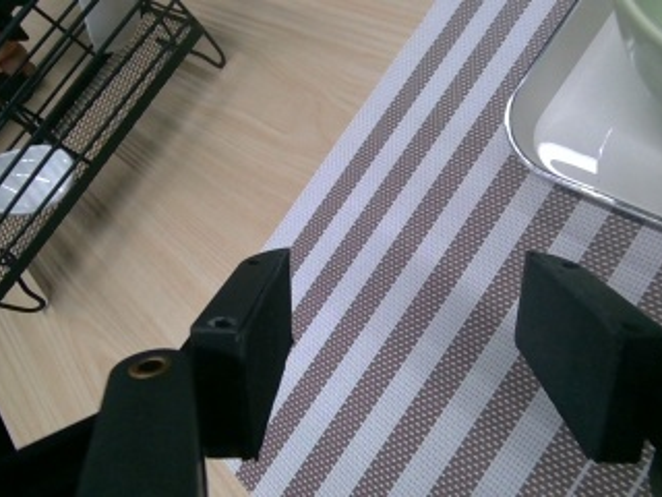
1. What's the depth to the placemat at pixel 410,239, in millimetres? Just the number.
191
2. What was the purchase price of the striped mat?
The price of the mat cannot be determined from the photo.
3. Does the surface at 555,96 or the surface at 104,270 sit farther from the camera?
surface at 104,270
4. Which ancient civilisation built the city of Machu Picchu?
The Inca civilisation.
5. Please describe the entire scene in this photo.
A striped mat in brown and pale tones lies on a light wood-patterned surface, with a shiny-rimmed white tray and part of a light green object at the upper right. A black wire rack holding a few items, including a translucent whitish one, stands at the upper left. The two dark jaws of a gripper extend into the lower part of the view.
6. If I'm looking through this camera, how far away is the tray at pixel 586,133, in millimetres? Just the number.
168
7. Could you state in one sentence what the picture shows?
The picture shows a gripper's dark jaws above a striped mat on a wood-patterned surface, with a black wire rack on one side and a white tray on the other.
